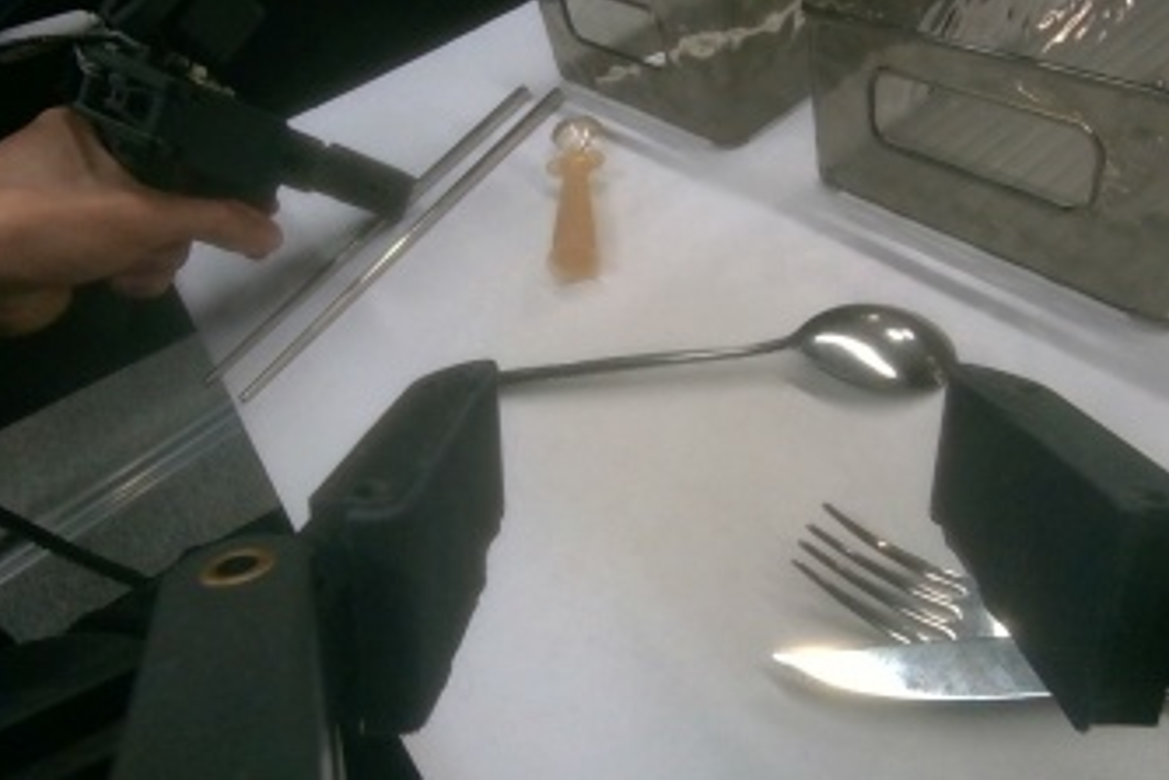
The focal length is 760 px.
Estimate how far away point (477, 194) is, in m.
0.378
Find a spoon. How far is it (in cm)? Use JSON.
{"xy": [876, 344], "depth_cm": 25.0}
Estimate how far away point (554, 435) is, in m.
0.259
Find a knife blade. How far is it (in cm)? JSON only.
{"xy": [953, 669], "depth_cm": 17.7}
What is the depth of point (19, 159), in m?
0.269
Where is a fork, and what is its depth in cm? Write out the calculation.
Location: (911, 596)
Opposite edges: (879, 632), (918, 557)
Apparent size = sqrt((918 - 879)**2 + (632 - 557)**2) = 85 px
Real size ~ 2.2 cm
Distance from the camera = focal length * real size / apparent size = 760 * 2.2 / 85 = 19.7 cm
